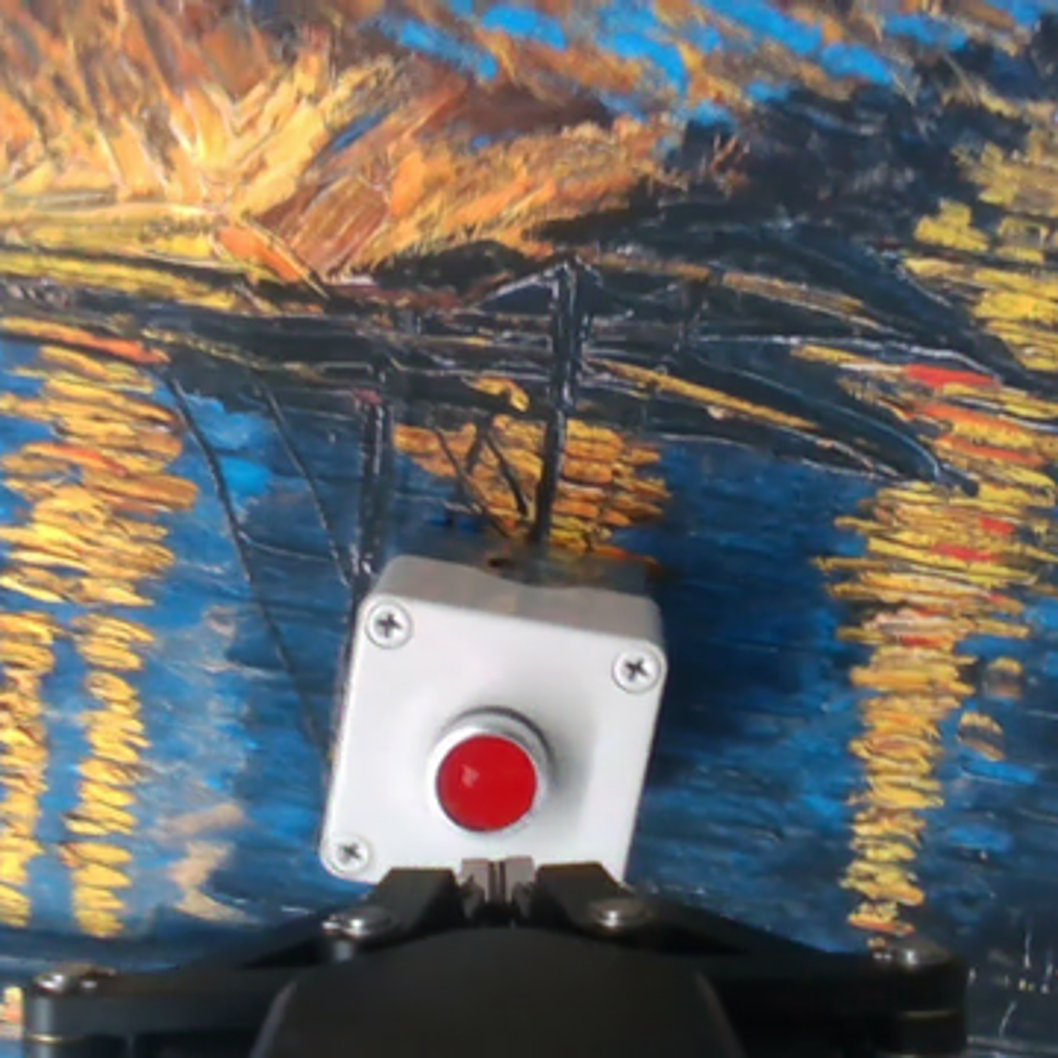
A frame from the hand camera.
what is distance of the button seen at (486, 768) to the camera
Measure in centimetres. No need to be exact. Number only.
31
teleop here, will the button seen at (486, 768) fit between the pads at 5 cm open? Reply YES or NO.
YES
